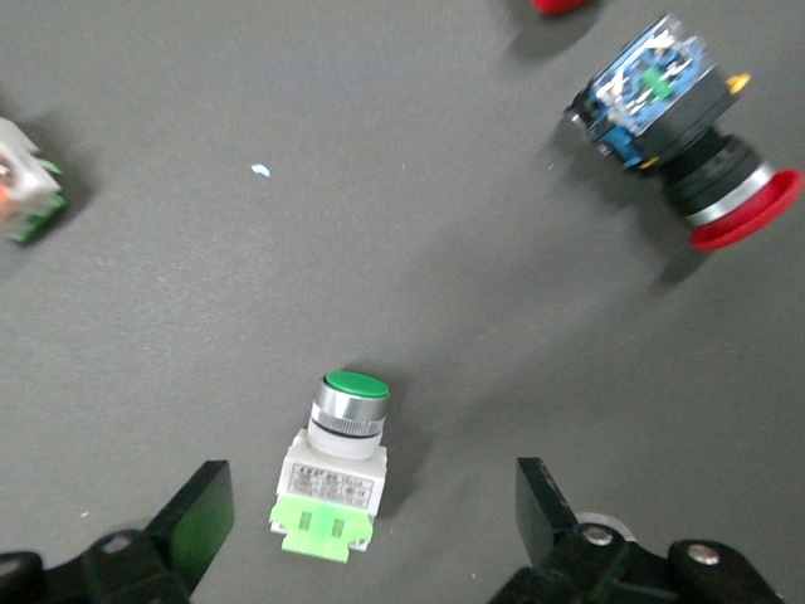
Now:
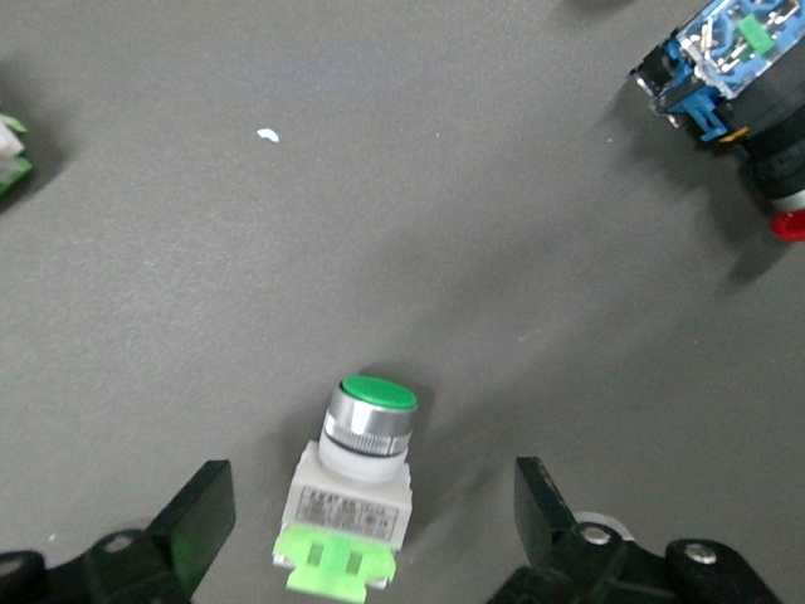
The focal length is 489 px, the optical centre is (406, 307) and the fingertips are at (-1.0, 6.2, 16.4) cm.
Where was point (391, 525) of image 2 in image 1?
[368, 495]
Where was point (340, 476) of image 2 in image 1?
[324, 454]
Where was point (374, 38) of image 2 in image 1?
[347, 87]
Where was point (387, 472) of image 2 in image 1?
[364, 450]
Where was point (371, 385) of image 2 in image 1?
[350, 378]
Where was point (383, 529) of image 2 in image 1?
[360, 498]
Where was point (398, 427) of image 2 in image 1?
[372, 412]
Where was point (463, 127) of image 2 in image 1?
[425, 159]
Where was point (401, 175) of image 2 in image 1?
[374, 201]
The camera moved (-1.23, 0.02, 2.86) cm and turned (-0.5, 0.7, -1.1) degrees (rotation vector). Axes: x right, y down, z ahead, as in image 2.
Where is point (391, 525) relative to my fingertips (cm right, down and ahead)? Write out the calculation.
Same point in image 1: (368, 495)
Lens distortion: small
Corrected for the turn = (368, 495) rotated by (0.5, -0.7, 1.1) degrees = (359, 489)
Shift in y = 489 − 525 = -36 px
Pixels from centre = 489 − 307 = 182 px
Depth = (focal length × move down − pixels from centre × move ahead) ÷ shift = (489 × 0.02 − 182 × 2.86) ÷ (-36) = (9.78 − 520.52) ÷ (-36) = -510.74 ÷ (-36) = 14.2 cm
Right of the camera = (x − centre x) × depth ÷ focal length = (391 − 406) × 14.2 ÷ 489 = -0.4 cm
Down from the camera = (y − centre y) × depth ÷ focal length = (525 − 307) × 14.2 ÷ 489 = 6.3 cm
From the fingertips = (right, down, depth) − fingertips = (-0.4, 6.3, 14.2) − (-1.0, 6.2, 16.4) = (0.6, 0.1, -2.2) cm
Between the fingers? yes
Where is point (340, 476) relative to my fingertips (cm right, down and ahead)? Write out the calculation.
Same point in image 1: (324, 454)
Lens distortion: small
Corrected for the turn = (324, 454) rotated by (0.5, -0.7, 1.1) degrees = (315, 448)
Shift in y = 448 − 476 = -28 px
Pixels from centre = 448 − 307 = 141 px
Depth = (focal length × move down − pixels from centre × move ahead) ÷ shift = (489 × 0.02 − 141 × 2.86) ÷ (-28) = (9.78 − 403.26) ÷ (-28) = -393.48 ÷ (-28) = 14.1 cm
Right of the camera = (x − centre x) × depth ÷ focal length = (340 − 406) × 14.1 ÷ 489 = -1.9 cm
Down from the camera = (y − centre y) × depth ÷ focal length = (476 − 307) × 14.1 ÷ 489 = 4.9 cm
From the fingertips = (right, down, depth) − fingertips = (-1.9, 4.9, 14.1) − (-1.0, 6.2, 16.4) = (-0.9, -1.3, -2.3) cm
Between the fingers? maybe
